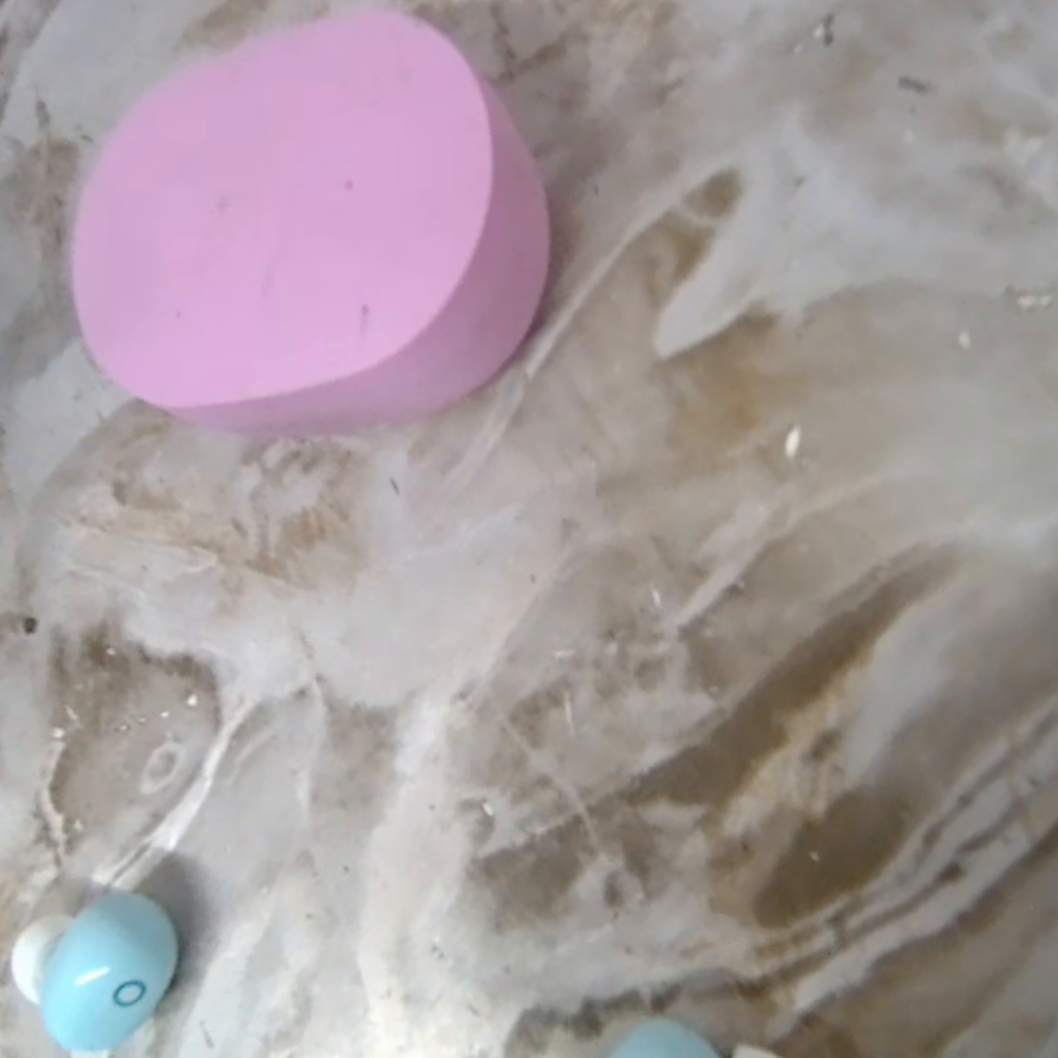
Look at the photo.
<question>Where along the depth axis is the pink charging case at (309, 249), counting from the camera?
A: 0.19 m B: 0.31 m C: 0.51 m D: 0.11 m</question>
<answer>D</answer>
<question>Depth to the glossy pale-blue earbud at (94, 971), please.
A: 0.14 m B: 0.07 m C: 0.27 m</question>
<answer>A</answer>
<question>Looking at the picture, what's the actual width of the glossy pale-blue earbud at (94, 971)? [metres] Roughly is fine.</question>
<answer>0.02 m</answer>
